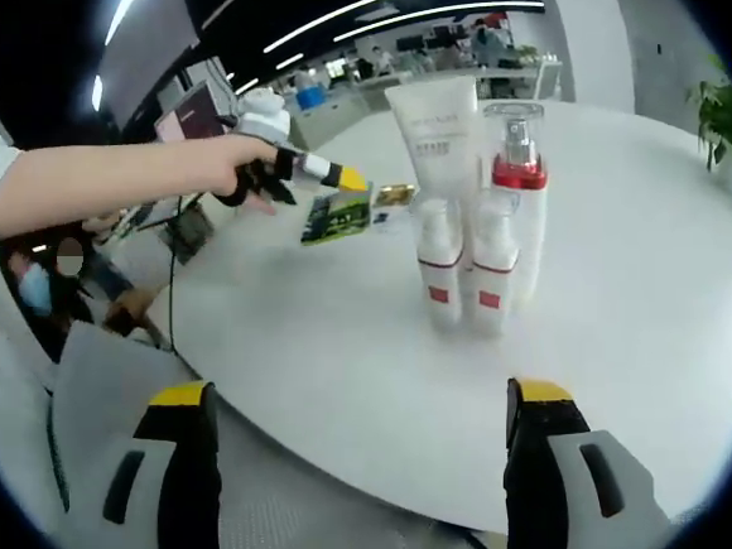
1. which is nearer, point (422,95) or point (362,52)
Point (422,95) is closest.
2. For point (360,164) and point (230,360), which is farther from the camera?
The farther one is point (360,164).
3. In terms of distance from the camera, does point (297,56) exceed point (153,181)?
Yes
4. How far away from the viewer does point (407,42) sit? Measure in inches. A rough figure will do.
135 in, roughly.
